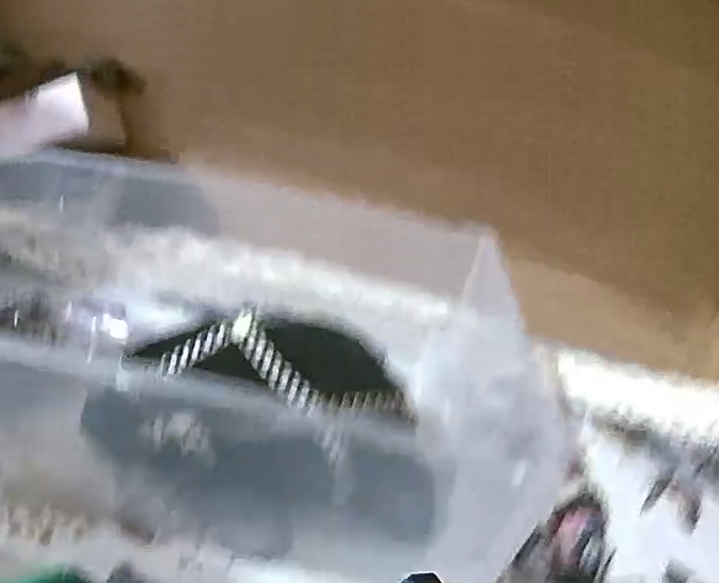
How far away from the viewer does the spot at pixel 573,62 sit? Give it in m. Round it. 0.39
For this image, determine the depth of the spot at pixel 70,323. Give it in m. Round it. 0.30
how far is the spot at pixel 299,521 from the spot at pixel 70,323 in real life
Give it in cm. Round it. 17
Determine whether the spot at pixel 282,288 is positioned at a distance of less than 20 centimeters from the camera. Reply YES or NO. NO.
